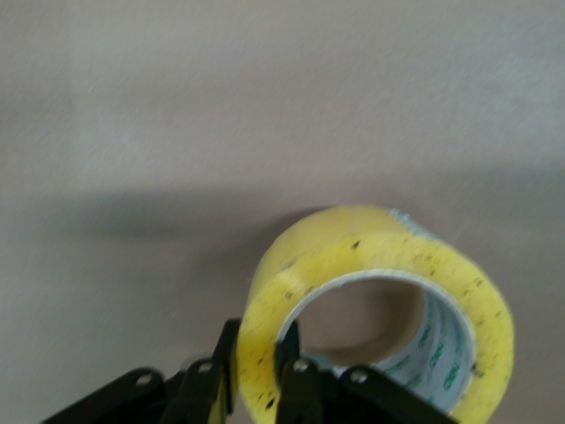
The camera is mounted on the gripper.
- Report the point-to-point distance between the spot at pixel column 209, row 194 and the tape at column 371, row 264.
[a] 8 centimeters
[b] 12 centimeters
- [b]
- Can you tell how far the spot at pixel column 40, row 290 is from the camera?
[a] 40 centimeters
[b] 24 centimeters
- [b]
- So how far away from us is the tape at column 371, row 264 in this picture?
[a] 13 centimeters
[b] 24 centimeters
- [a]
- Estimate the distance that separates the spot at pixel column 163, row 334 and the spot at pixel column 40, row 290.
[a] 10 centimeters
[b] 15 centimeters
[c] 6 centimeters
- [a]
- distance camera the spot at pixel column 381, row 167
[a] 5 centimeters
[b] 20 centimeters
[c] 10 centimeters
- [b]
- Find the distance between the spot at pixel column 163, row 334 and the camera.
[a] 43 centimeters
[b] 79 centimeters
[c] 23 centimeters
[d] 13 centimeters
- [c]
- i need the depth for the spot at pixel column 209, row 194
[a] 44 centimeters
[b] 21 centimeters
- [b]
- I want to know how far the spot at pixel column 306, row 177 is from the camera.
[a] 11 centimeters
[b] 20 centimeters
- [b]
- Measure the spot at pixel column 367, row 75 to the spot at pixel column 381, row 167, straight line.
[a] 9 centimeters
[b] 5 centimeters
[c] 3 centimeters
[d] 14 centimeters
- [b]
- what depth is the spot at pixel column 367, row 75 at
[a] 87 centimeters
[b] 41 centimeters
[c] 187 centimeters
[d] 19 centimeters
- [d]
